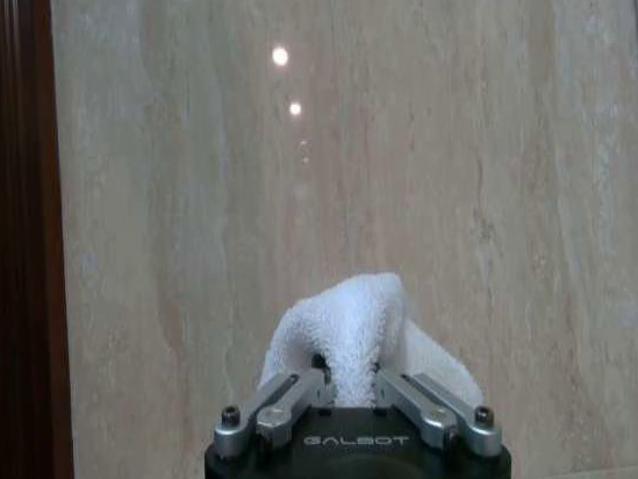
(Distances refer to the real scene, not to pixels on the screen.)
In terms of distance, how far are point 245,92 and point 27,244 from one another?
0.20 m

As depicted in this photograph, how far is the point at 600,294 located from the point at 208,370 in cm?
33.3

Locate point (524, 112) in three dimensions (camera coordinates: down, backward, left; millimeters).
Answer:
(-82, -315, -176)

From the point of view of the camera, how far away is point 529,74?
0.32m

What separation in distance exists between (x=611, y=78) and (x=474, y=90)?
0.384 feet

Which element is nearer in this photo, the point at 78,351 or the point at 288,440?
the point at 288,440

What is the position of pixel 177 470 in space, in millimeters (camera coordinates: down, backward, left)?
(146, -314, 120)

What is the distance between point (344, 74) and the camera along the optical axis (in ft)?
1.06

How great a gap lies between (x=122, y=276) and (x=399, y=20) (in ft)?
0.95

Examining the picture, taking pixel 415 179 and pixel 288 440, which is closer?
pixel 288 440

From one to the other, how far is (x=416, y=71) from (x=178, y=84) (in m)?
0.21

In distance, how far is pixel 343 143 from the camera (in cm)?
32.0

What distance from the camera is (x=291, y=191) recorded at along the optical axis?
32.0cm

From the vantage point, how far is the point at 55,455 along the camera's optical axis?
0.974 ft

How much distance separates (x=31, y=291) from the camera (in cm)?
29.8

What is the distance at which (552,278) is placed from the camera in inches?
12.13

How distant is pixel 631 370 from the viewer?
0.991 ft

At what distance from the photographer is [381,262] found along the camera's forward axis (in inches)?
12.39

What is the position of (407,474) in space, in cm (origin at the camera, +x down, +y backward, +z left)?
(5.4, -11.3, -2.7)

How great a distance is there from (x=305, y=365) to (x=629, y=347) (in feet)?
0.94

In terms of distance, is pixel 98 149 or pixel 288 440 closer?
pixel 288 440
